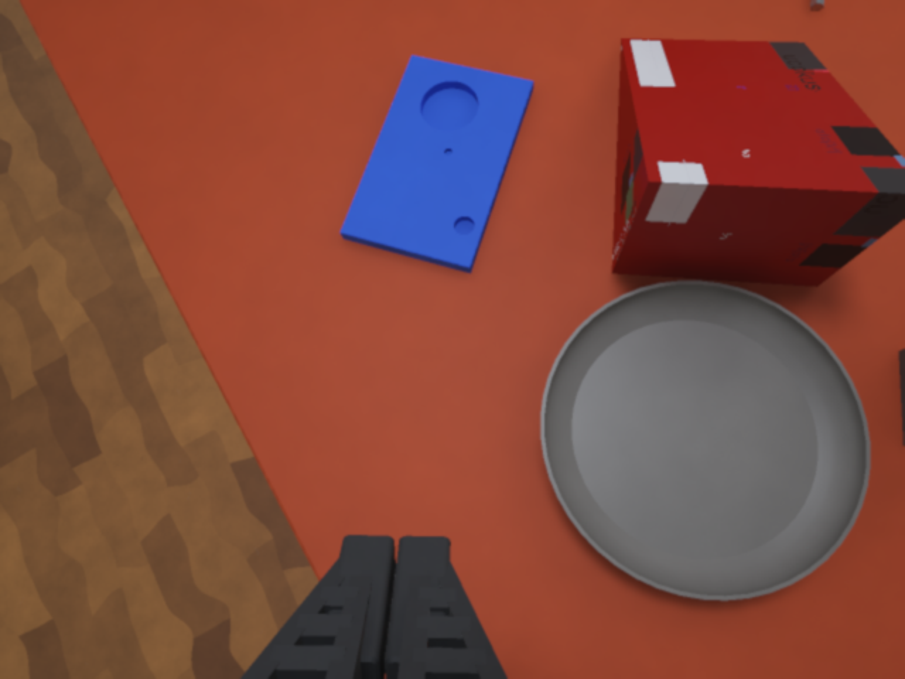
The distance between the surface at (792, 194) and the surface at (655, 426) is 12.8cm.
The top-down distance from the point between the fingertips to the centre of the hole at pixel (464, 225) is 17.0cm.
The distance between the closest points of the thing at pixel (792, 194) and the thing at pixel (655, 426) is 0.9cm.
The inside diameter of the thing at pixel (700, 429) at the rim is 15.1cm.
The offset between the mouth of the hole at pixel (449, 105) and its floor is 0.7cm.
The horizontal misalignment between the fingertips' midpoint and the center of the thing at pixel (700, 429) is 12.3cm.
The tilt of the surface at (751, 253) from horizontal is 90 degrees.
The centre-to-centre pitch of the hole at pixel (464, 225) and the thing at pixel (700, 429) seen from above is 16.6cm.
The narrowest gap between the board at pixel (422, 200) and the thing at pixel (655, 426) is 7.0cm.
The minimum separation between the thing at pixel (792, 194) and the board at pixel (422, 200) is 5.2cm.
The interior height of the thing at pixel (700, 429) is 1.5cm.
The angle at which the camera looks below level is 73 degrees.
